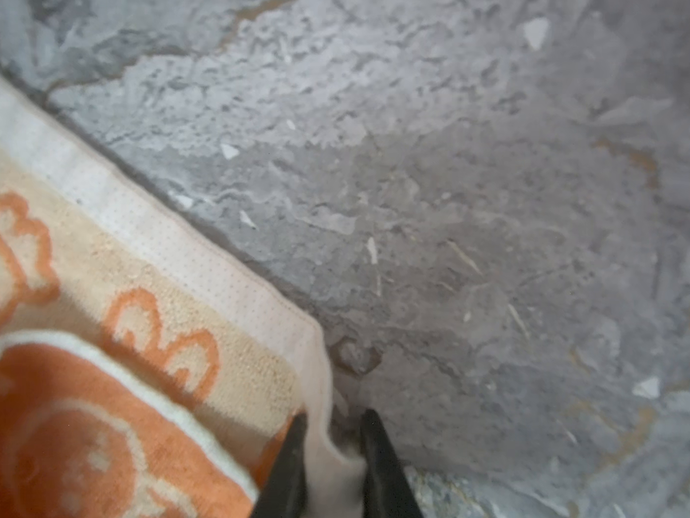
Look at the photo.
Question: Give me the direct distance from the hem at (334, 463) to the point at (390, 101).
1: 7.9 cm 2: 14.4 cm
Answer: 1

Question: What depth does the camera see the hem at (334, 463) at?
1: 1.6 cm 2: 7.5 cm 3: 3.4 cm
Answer: 2

Question: Has the point at (535, 61) got more than 5 cm of space between it and the camera?
1: Yes 2: No
Answer: 1

Question: At what distance from the camera does the point at (485, 153) appear?
1: 7.9 cm 2: 3.6 cm 3: 17.2 cm 4: 1.7 cm
Answer: 1

Question: The point at (573, 299) — depth?
1: 3.1 cm 2: 8.5 cm 3: 14.0 cm 4: 5.1 cm
Answer: 2

Question: What's the straight distance from the point at (573, 299) over to the point at (535, 61)?
1: 5.4 cm 2: 14.3 cm 3: 8.8 cm
Answer: 1

Question: For this image, determine the depth of the point at (298, 496).
1: 6.6 cm 2: 4.3 cm 3: 10.1 cm
Answer: 1

Question: Find the distance between the point at (115, 150) and the camera.
1: 2.8 cm 2: 5.0 cm 3: 8.9 cm 4: 15.8 cm
Answer: 3

